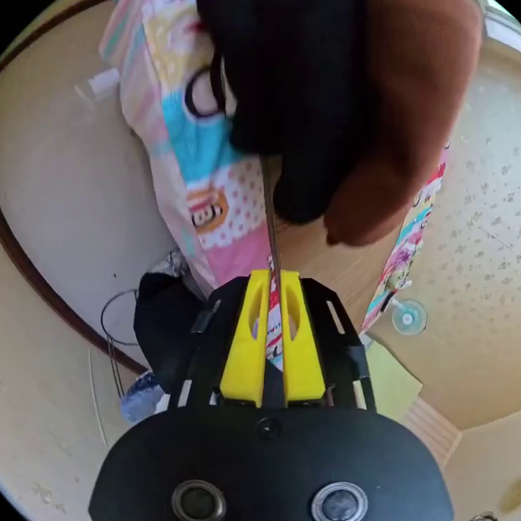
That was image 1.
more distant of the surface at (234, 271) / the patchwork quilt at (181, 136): the surface at (234, 271)
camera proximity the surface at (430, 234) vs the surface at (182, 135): the surface at (182, 135)
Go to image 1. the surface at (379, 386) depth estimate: 178 cm
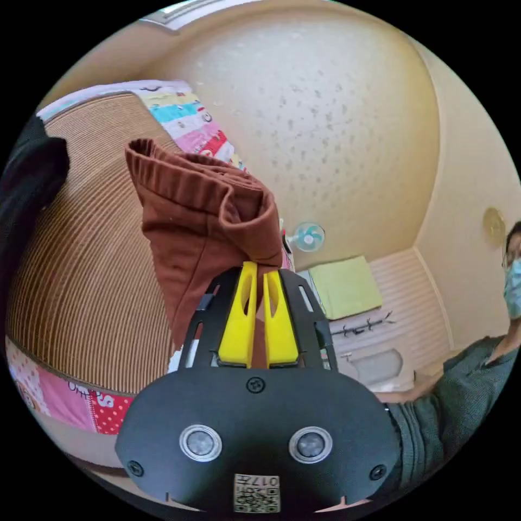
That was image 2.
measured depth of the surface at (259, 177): 123 cm
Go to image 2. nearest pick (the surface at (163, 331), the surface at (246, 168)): the surface at (163, 331)
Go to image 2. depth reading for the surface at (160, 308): 31 cm
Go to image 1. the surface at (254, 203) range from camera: 32 cm
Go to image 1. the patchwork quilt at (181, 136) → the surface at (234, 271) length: 24 cm
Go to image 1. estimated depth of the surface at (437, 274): 122 cm
